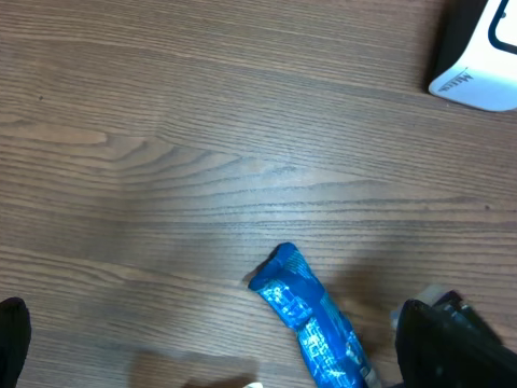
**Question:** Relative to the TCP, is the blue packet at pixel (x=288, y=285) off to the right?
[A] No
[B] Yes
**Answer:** [B] Yes

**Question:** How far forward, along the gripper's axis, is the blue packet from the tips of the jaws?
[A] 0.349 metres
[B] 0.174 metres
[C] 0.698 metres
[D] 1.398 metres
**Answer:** [B] 0.174 metres

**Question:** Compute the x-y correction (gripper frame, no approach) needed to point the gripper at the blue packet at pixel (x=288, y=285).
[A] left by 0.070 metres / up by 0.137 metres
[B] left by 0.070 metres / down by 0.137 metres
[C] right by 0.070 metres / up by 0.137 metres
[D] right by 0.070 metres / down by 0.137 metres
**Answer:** [D] right by 0.070 metres / down by 0.137 metres

